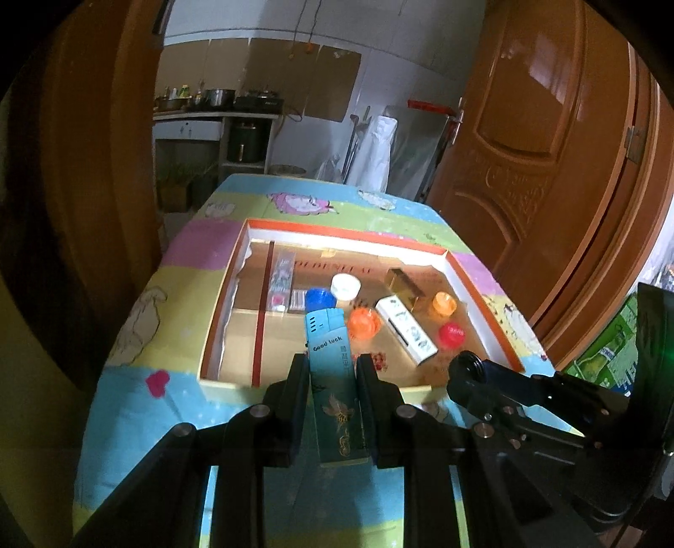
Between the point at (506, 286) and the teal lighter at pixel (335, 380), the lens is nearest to the teal lighter at pixel (335, 380).
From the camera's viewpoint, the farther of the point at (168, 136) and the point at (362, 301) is the point at (168, 136).
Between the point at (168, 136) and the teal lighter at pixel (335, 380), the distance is 184.5 cm.
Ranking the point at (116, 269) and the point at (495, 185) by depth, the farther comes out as the point at (495, 185).
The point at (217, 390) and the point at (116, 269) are 15.9 cm apart.
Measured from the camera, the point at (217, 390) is 14.6 cm away.
